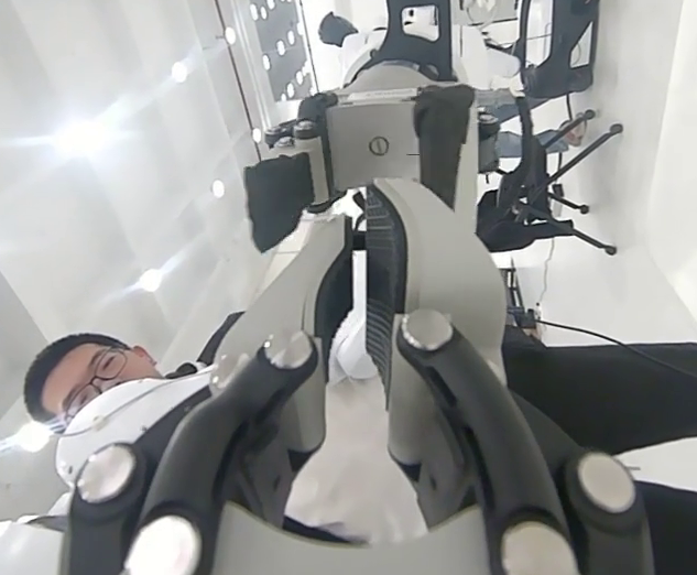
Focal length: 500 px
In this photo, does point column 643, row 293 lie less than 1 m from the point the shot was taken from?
no
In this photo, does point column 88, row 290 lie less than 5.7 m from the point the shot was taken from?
yes
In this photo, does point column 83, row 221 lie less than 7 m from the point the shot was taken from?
yes
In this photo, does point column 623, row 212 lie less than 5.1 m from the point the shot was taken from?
yes
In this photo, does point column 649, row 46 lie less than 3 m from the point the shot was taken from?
yes
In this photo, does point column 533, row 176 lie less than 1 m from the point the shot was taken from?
no
